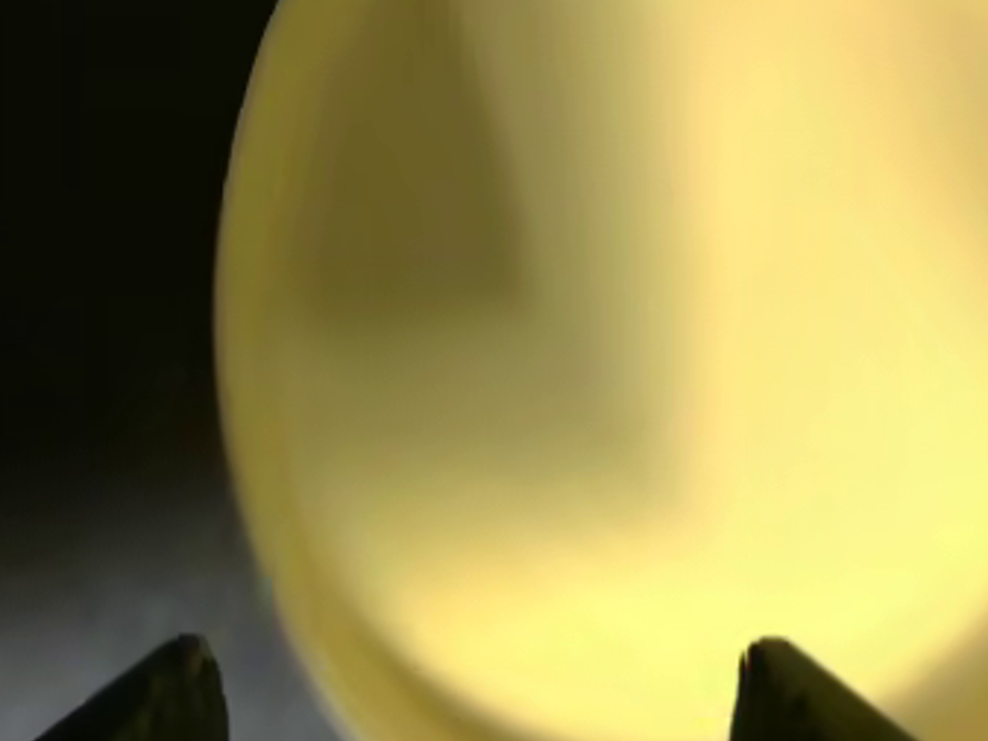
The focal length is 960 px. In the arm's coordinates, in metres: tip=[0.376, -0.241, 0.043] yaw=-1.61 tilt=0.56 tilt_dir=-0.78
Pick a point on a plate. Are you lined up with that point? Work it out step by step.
Plate: at (737, 226)
Spot straight below the gripper: (346, 582)
Error right in the picture ≈ 0.066 m
Error up in the picture ≈ 0.052 m
Picture right, in the arm's axes = (cos(yaw), sin(yaw)) = (cos(-1.61), sin(-1.61)) = (-0.039, -0.999)
Picture up, in the arm's axes = (-sin(yaw), cos(yaw)) = (0.999, -0.039)
Move = error right × picture right + error up × picture up = 0.066 × (-0.039, -0.999) + 0.052 × (0.999, -0.039) = (0.049, -0.068) m
Target = tip + move = (0.376, -0.241) + (0.049, -0.068) = (0.425, -0.309) m
Distance to move = √(0.049² + (-0.068)²) = 0.084 m
Lined up (within 0.02 m)? 0.084 ≥ 0.02, so no
